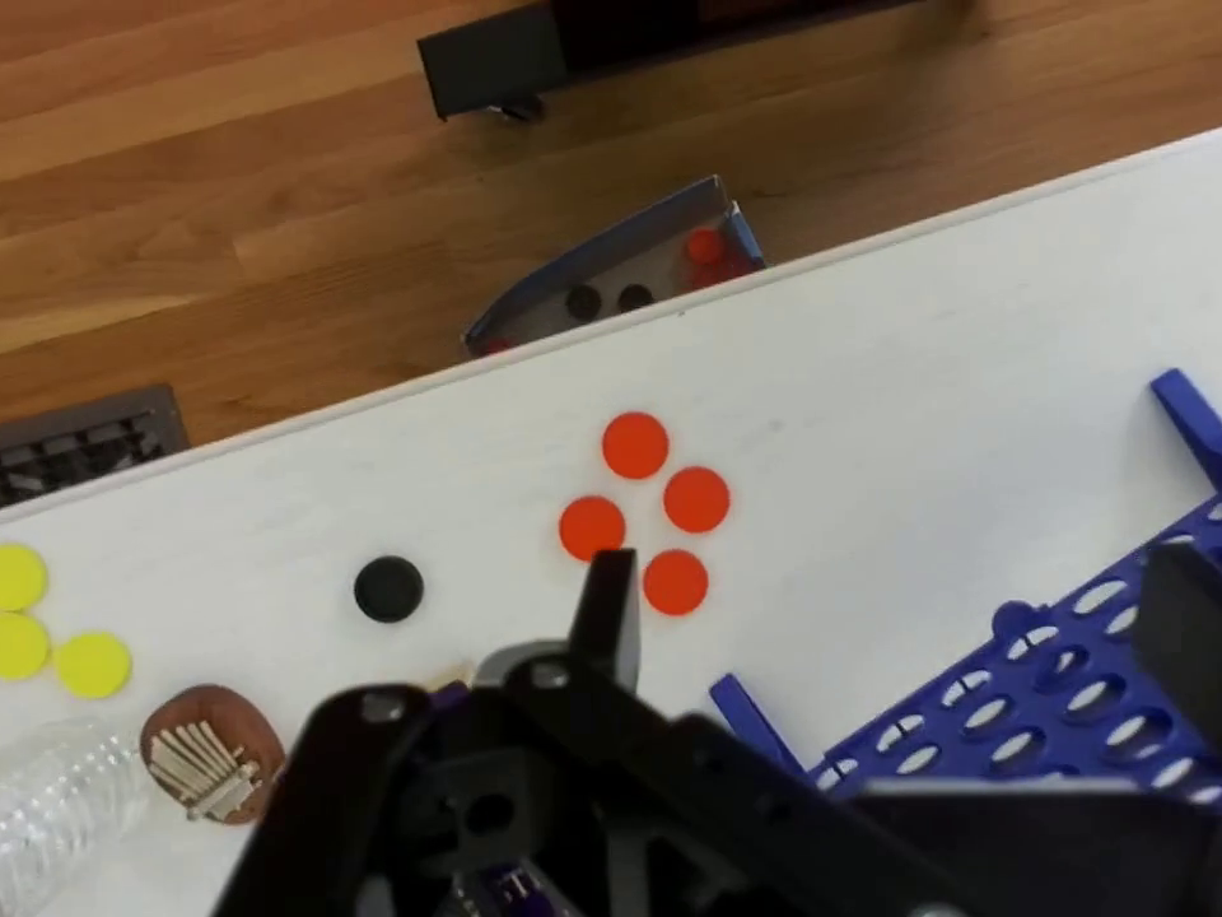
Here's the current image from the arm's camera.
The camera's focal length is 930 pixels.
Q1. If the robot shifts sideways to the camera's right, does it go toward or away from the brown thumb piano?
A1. away from

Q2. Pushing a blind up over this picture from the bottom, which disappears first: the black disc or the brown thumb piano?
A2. the brown thumb piano

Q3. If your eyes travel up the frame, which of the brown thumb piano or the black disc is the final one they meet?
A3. the black disc

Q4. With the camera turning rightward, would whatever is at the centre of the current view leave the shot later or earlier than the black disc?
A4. later

